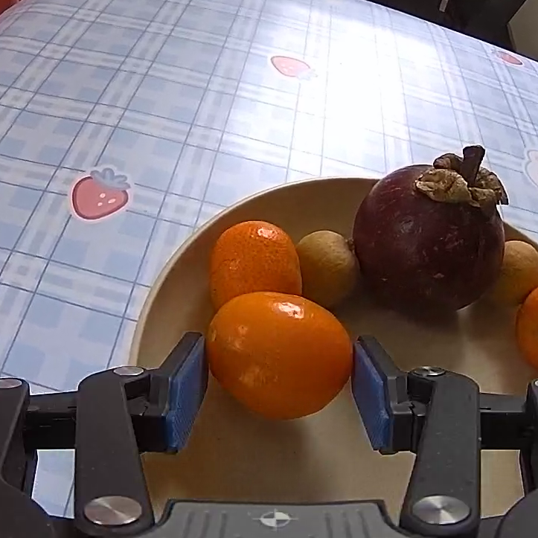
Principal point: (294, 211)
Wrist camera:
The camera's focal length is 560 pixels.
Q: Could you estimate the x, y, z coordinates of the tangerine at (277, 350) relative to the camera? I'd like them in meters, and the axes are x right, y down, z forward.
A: (-0.001, 0.034, 0.137)
